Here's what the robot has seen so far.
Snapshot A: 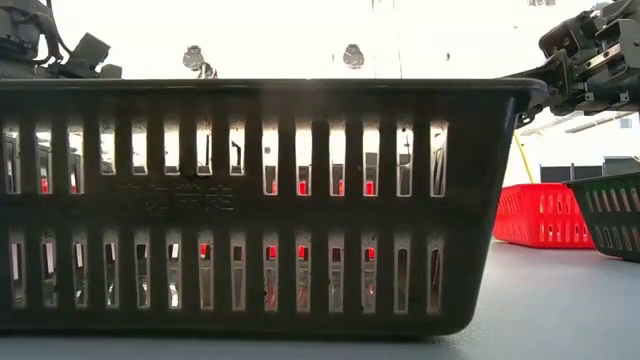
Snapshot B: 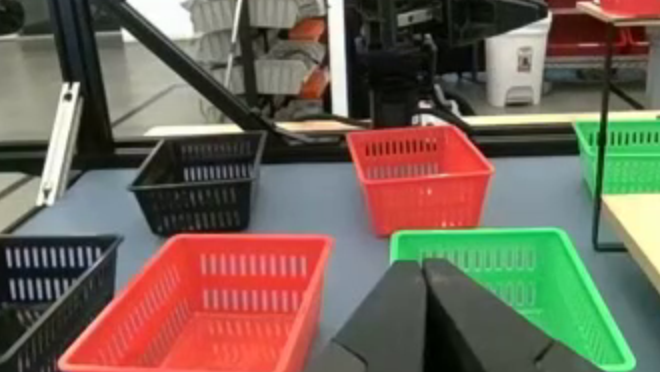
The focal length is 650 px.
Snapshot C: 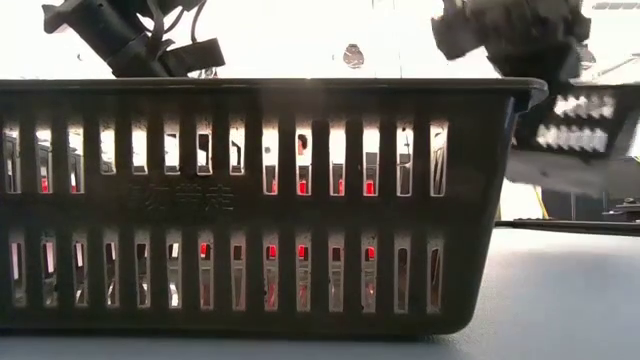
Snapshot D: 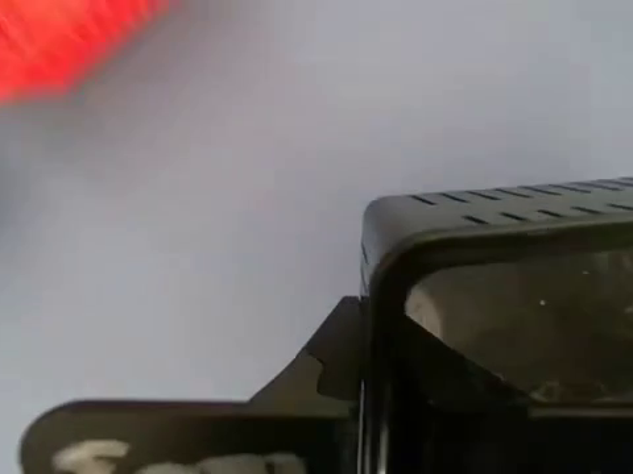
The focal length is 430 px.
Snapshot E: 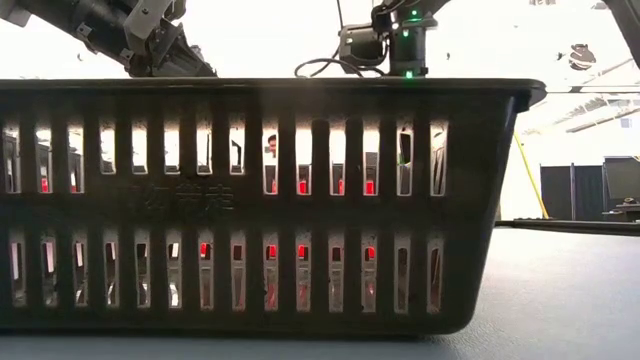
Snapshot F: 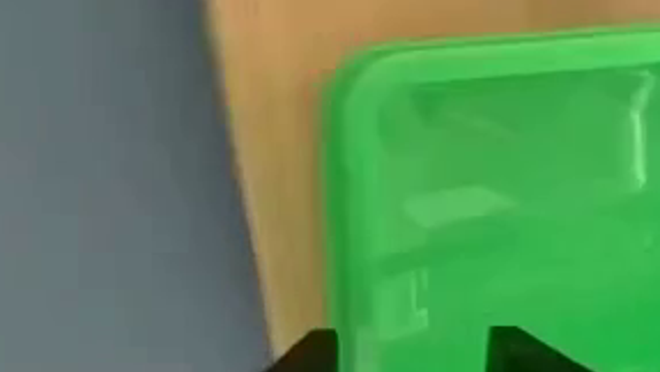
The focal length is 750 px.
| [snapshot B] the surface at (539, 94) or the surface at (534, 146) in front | The surface at (534, 146) |
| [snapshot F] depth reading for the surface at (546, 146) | 18.2 cm |
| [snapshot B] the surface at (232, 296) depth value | 44.7 cm |
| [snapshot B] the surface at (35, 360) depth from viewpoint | 36.7 cm |
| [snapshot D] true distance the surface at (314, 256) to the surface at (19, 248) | 13.5 cm |
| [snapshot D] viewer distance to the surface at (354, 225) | 19.0 cm |
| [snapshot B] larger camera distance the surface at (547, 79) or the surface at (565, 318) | The surface at (547, 79) |
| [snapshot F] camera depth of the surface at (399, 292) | 18.0 cm |
